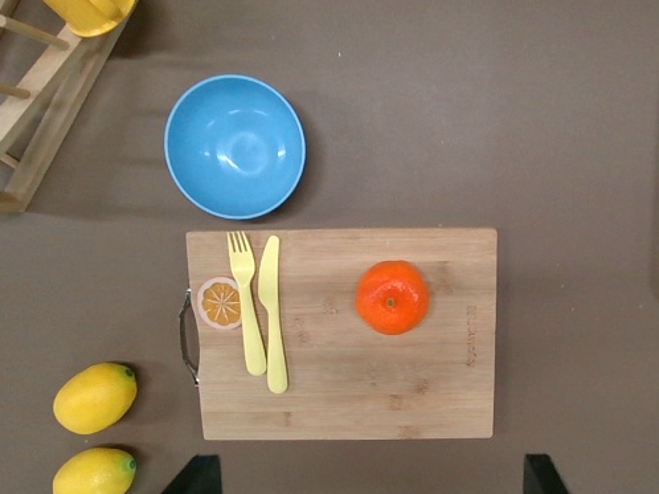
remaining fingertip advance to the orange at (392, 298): 32.8 centimetres.
